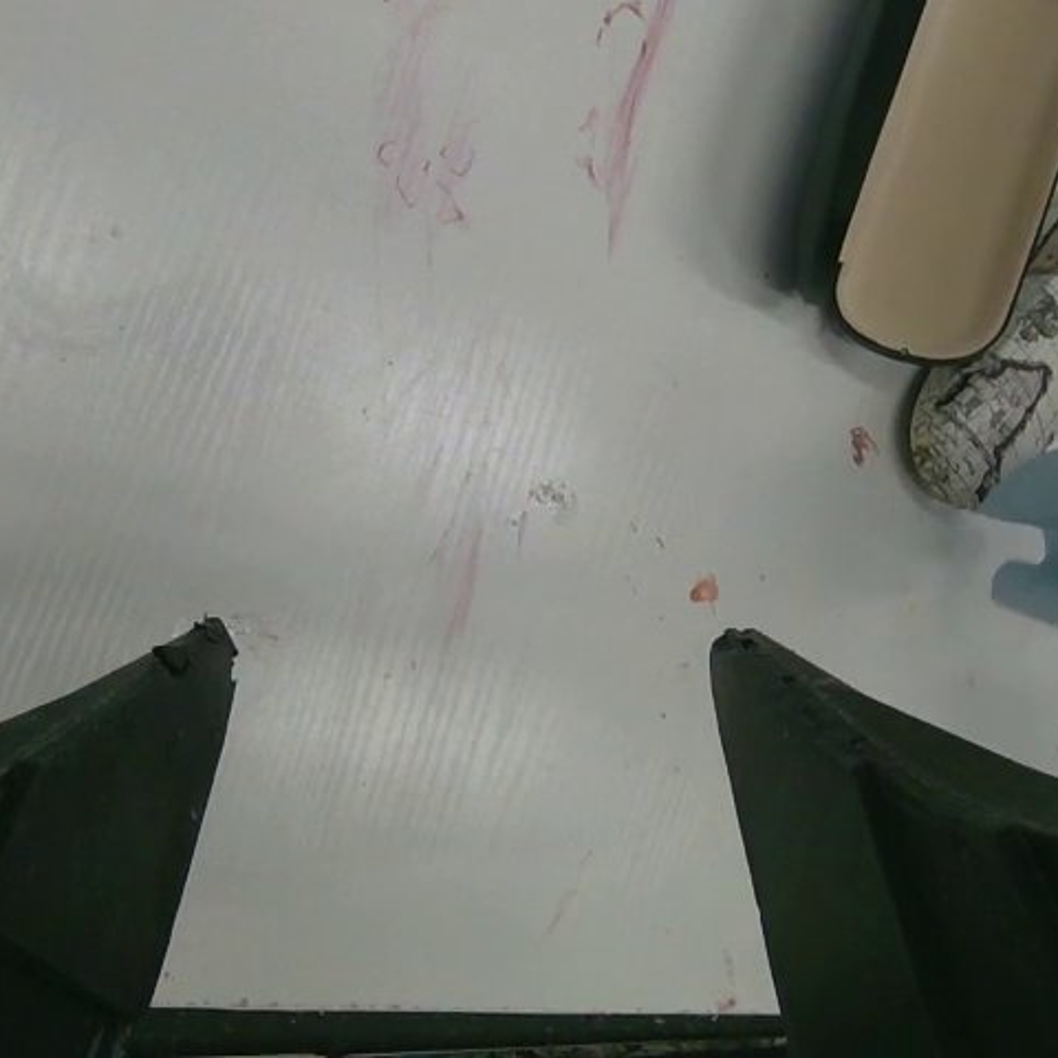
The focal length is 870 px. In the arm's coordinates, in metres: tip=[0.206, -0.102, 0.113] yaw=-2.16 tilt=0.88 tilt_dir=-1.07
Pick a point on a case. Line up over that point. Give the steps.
Case: at (959, 177)
Going straight down, the gripper lands at: (308, 569)
Error right in the image ≈ 0.233 m
Error up in the image ≈ 0.128 m
Image right, in the arm's axes = (cos(yaw), sin(yaw)) = (cos(-2.16), sin(-2.16)) = (-0.556, -0.831)
Image up, in the arm's axes = (-sin(yaw), cos(yaw)) = (0.831, -0.556)
Move = error right × image right + error up × image up = 0.233 × (-0.556, -0.831) + 0.128 × (0.831, -0.556) = (-0.023, -0.265) m
New position = tip + move = (0.206, -0.102) + (-0.023, -0.265) = (0.183, -0.367) m
Length of the move = √((-0.023)² + (-0.265)²) = 0.266 m
Lined up before moving (within 0.02 m)? 0.266 ≥ 0.02, so no
